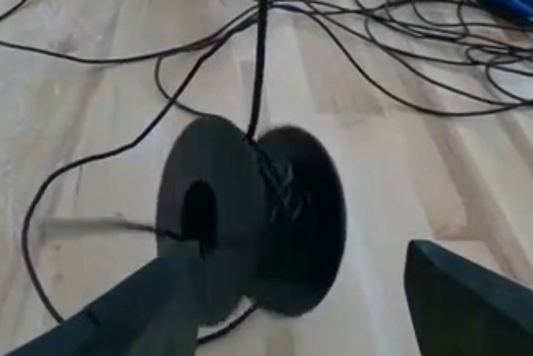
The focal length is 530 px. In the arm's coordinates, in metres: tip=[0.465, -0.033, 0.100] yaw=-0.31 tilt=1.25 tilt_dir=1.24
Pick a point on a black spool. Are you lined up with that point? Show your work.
Black spool: pixel (256, 223)
Going straight down, the gripper lands: below the picture
Offset right in the picture ≈ -0.009 m
Offset up in the picture ≈ 0.040 m
Picture right, in the arm's axes = (cos(yaw), sin(yaw)) = (cos(-0.31), sin(-0.31)) = (0.952, -0.305)
Picture up, in the arm's axes = (-sin(yaw), cos(yaw)) = (0.305, 0.952)
Move = offset right * picture right + offset up * picture up = -0.009 * (0.952, -0.305) + 0.040 * (0.305, 0.952) = (0.004, 0.041) m
New position = tip + move = (0.465, -0.033) + (0.004, 0.041) = (0.469, 0.008) m
Distance to move = sqrt(0.004^2 + 0.041^2) = 0.041 m
Lined up (within 0.02 m)? 0.041 >= 0.02, so no
